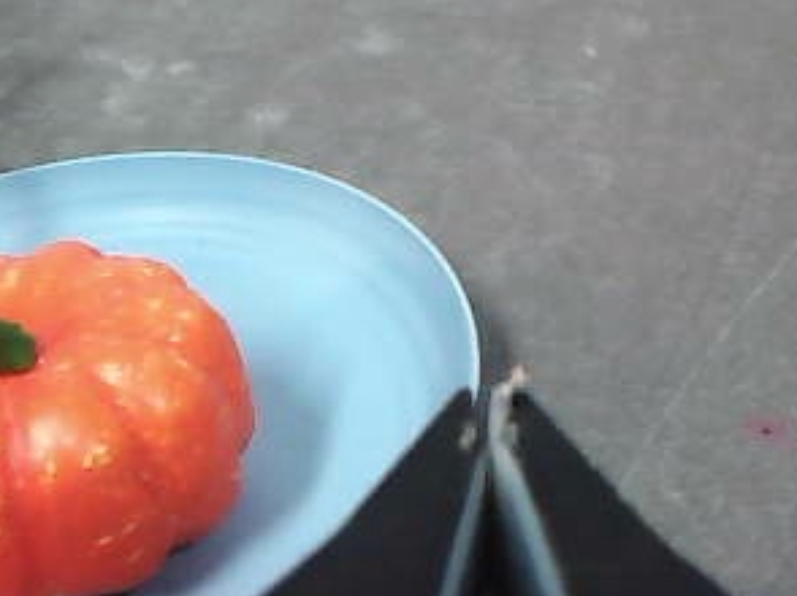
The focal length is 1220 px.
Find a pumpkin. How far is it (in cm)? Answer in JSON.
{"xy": [47, 429], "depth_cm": 23.5}
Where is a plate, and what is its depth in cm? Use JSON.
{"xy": [337, 285], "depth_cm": 34.1}
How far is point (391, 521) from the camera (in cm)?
9.7
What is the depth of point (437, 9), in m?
0.498
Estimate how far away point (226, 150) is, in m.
0.417
